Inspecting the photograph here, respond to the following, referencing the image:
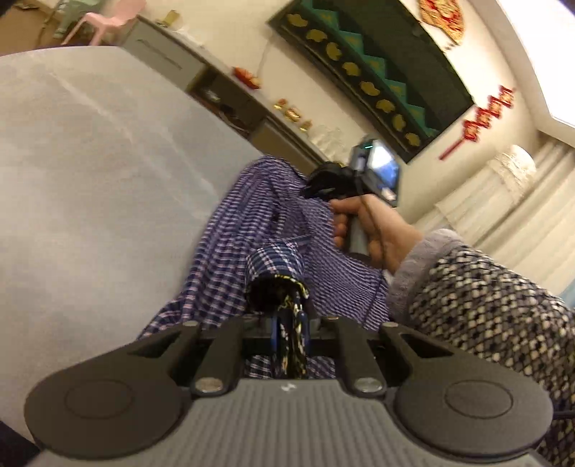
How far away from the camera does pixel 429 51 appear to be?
4.197 feet

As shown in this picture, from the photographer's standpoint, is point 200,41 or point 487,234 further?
point 487,234

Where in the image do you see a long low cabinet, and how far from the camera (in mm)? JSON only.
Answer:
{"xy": [201, 72], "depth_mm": 1244}

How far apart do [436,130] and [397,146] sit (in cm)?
34.2

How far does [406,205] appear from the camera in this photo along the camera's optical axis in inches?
84.80

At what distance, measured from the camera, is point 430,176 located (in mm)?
1969

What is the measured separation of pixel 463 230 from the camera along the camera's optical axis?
5.730 feet

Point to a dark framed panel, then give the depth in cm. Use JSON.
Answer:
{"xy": [377, 72], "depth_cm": 142.2}

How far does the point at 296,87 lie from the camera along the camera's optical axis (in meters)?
1.593

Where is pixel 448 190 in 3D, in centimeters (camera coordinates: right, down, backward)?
(138.2, -48.3, -204.1)

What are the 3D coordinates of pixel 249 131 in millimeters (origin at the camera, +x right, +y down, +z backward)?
(-255, -730, -1606)

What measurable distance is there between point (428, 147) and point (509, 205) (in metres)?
0.815

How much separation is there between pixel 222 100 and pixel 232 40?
43.8 cm

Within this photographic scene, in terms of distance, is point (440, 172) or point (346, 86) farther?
point (440, 172)

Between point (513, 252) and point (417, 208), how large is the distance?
0.936 metres

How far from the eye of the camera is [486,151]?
1783 millimetres

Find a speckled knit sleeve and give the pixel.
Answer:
(485, 298)

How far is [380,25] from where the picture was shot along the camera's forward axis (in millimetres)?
1207

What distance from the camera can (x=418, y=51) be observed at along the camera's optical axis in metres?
1.293
